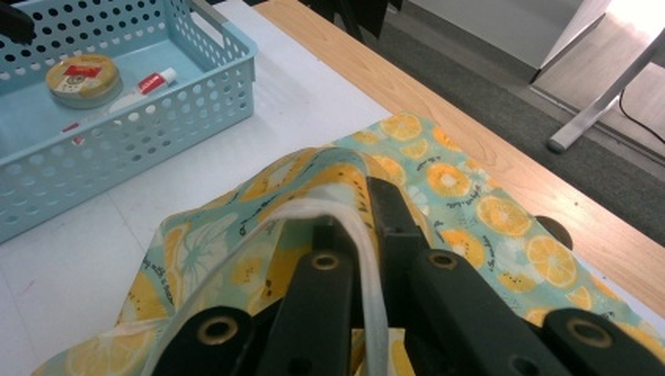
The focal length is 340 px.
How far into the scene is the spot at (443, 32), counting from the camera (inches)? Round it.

The camera is 65 inches from the spot at (443, 32).

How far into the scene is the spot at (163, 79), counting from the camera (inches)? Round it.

The camera is 15 inches from the spot at (163, 79).

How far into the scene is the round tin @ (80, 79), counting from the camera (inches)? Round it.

The camera is 15 inches from the round tin @ (80, 79).

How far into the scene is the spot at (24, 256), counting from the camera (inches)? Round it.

The camera is 11 inches from the spot at (24, 256).

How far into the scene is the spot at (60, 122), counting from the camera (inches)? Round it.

The camera is 14 inches from the spot at (60, 122).

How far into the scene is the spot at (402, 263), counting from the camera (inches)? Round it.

The camera is 3 inches from the spot at (402, 263).

